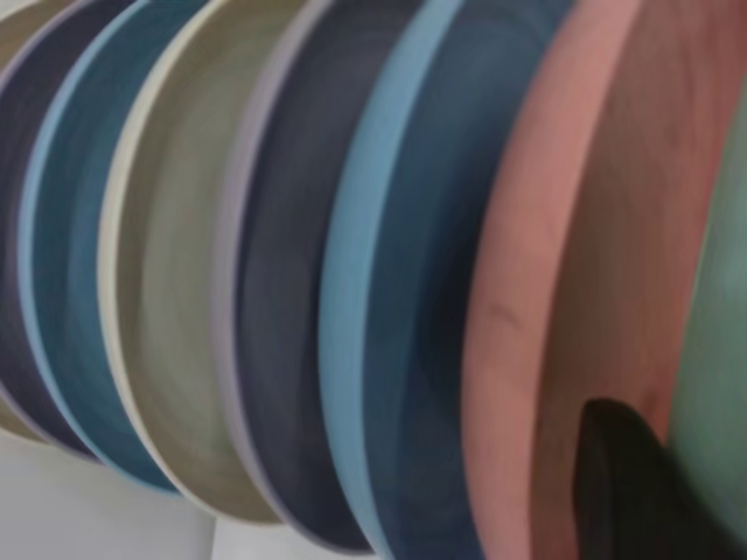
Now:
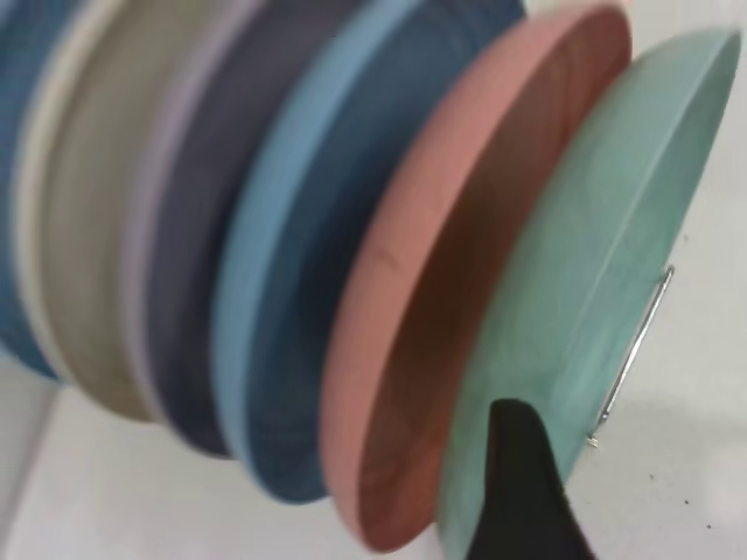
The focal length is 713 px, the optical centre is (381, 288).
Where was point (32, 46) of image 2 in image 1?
[81, 165]
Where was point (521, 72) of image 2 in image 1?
[610, 26]
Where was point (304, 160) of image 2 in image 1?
[370, 214]
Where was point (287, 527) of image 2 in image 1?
out of view
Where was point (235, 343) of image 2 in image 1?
[351, 441]
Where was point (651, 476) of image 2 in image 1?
out of view
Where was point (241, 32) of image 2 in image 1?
[271, 86]
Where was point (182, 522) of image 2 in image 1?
out of view
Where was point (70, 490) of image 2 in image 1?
out of view
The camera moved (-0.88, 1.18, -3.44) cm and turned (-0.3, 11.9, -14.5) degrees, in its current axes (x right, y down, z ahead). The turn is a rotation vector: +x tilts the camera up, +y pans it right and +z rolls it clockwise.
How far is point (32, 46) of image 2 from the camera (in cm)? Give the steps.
In image 1: (81, 165)
Lens distortion: small
With the camera's turn undone = (81, 165) rotated by (0.3, -11.9, 14.5) degrees = (-64, 47)
Disparity in x = -64 - 32 = -96 px
Pixels from centre = -64 - 381 = -445 px
Depth = (focal length * move right - pixels from centre * move ahead) / disparity = (713 * (-0.88) - (-445) * (-3.44)) / (-96) = (-627.44 - 1530.8) / (-96) = -2158.24 / (-96) = 22.5 cm
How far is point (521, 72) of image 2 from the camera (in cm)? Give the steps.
In image 1: (610, 26)
Lens distortion: small
With the camera's turn undone = (610, 26) rotated by (0.3, -11.9, 14.5) degrees = (511, 80)
Disparity in x = 511 - 521 = -10 px
Pixels from centre = 511 - 381 = 130 px
Depth = (focal length * move right - pixels from centre * move ahead) / disparity = (713 * (-0.88) - 130 * (-3.44)) / (-10) = (-627.44 - (-447.2)) / (-10) = -180.24 / (-10) = 18.0 cm
